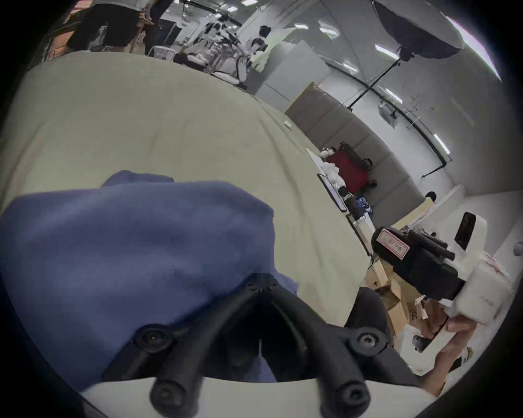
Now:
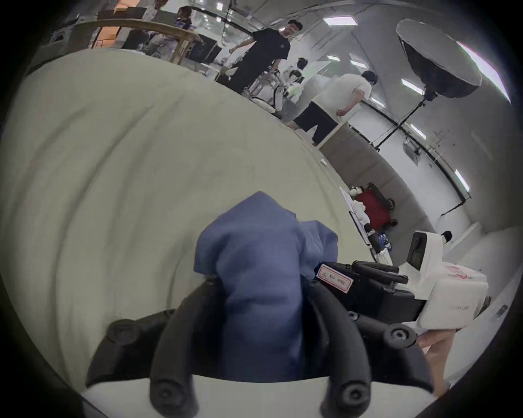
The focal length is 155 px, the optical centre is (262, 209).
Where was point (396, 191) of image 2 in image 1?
[372, 150]
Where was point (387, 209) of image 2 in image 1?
[363, 169]
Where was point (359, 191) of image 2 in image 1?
[331, 152]
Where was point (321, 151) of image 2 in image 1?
[286, 114]
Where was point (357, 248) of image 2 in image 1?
[328, 216]
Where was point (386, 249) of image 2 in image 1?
[366, 214]
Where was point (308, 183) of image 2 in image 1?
[254, 143]
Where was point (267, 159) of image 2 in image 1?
[189, 121]
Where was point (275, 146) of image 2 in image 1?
[212, 108]
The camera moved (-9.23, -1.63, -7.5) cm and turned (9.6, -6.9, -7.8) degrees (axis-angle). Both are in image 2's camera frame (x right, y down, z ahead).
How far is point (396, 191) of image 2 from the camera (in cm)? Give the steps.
Same point in image 1: (372, 150)
Lens distortion: too large to triangulate
Depth by eye ≈ 71.3 cm
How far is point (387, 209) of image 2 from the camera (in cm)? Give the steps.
Same point in image 1: (363, 169)
Lens distortion: too large to triangulate
Depth by eye ≈ 70.4 cm
